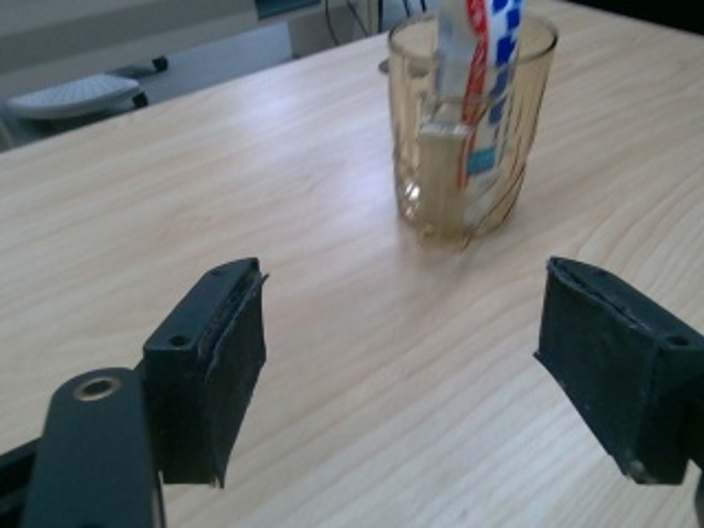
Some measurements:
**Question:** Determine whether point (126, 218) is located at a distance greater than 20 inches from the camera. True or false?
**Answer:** False

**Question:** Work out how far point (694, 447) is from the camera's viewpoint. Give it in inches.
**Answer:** About 2.7 inches

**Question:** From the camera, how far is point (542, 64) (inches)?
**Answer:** About 8.0 inches

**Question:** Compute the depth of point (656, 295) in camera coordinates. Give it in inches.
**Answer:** About 9.1 inches

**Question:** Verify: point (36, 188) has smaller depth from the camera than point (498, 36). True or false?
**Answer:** False

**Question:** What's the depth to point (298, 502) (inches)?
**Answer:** About 6.8 inches

